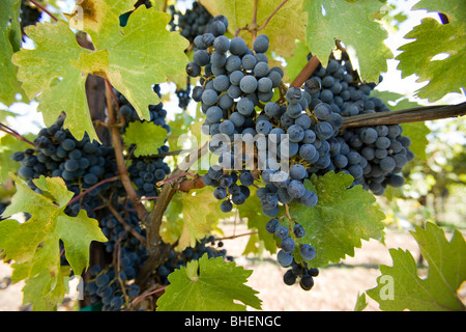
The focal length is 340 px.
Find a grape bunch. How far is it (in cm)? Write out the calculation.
Location: (286, 134)
Opposite edges: (195, 45), (381, 192)
Size in pixels = √((381 - 195)² + (192 - 45)²) = 237 px
True size ≈ 17.5 cm
Depth = focal length · true size / size in pixels = 340 · 17.5 / 237 = 25.1 cm
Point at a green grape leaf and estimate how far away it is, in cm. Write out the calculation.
Location: (56, 77)
Opposite edges: (37, 24), (78, 139)
Size in pixels = √((78 - 37)² + (139 - 24)²) = 122 px
True size ≈ 9.8 cm
Depth = focal length · true size / size in pixels = 340 · 9.8 / 122 = 27.3 cm
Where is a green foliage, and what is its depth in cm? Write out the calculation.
Location: (208, 287)
Opposite edges: (165, 289), (257, 292)
Size in pixels = √((257 - 165)² + (292 - 289)²) = 92 px
True size ≈ 7.5 cm
Depth = focal length · true size / size in pixels = 340 · 7.5 / 92 = 27.7 cm
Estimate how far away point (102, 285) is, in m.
0.373
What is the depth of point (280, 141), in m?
0.239
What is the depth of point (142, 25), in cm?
26.1
